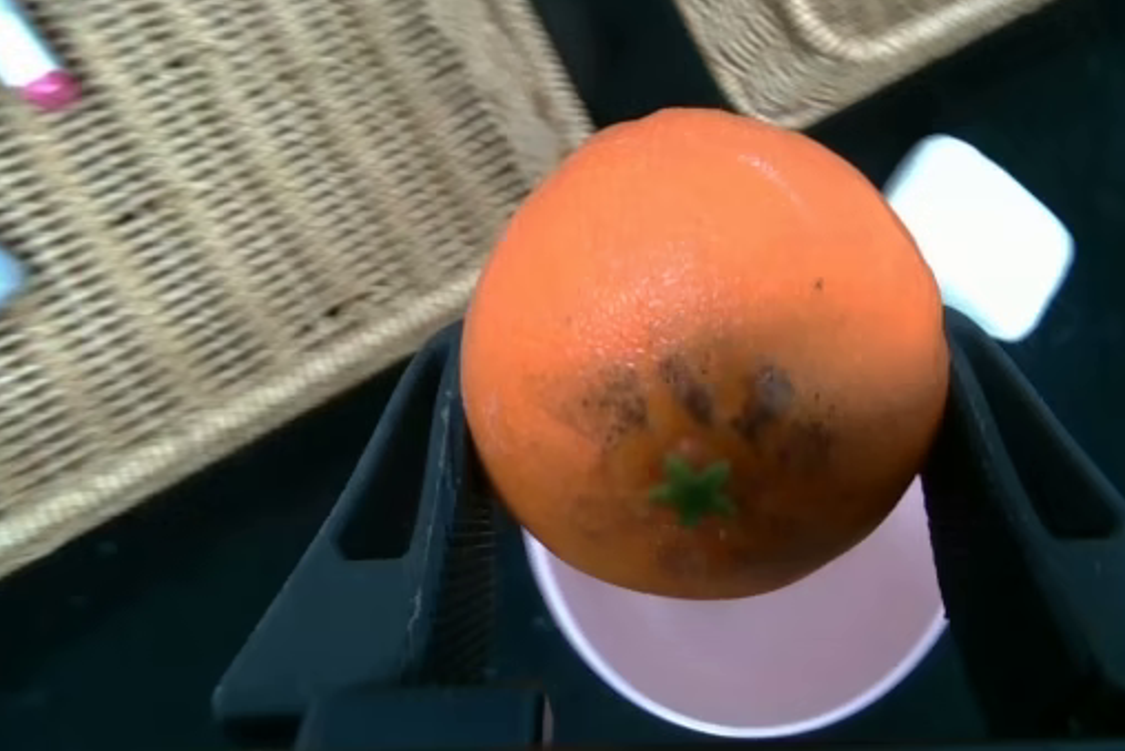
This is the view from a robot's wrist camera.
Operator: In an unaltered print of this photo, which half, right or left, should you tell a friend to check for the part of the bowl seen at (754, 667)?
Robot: right
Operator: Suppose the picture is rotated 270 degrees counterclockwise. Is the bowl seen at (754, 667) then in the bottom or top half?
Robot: bottom
